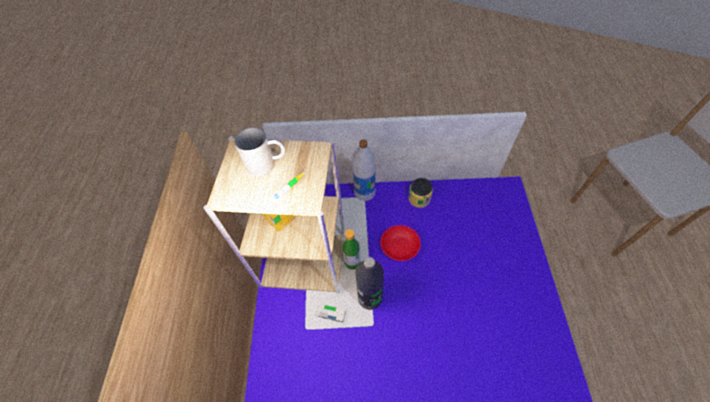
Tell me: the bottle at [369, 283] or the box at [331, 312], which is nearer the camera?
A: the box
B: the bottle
B: the bottle
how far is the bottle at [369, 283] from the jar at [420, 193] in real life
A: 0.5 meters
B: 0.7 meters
A: 0.5 meters
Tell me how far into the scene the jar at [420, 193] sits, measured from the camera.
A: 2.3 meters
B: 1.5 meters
B: 1.5 meters
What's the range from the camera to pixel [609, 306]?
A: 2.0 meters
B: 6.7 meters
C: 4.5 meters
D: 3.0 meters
A: 2.0 meters
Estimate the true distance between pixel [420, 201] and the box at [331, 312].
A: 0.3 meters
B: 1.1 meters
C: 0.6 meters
C: 0.6 meters
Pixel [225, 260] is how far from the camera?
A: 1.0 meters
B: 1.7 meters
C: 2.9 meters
B: 1.7 meters
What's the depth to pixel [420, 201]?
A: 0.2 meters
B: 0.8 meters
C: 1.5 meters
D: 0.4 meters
C: 1.5 meters
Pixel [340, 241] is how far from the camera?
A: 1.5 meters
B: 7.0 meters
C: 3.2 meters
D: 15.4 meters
A: 1.5 meters
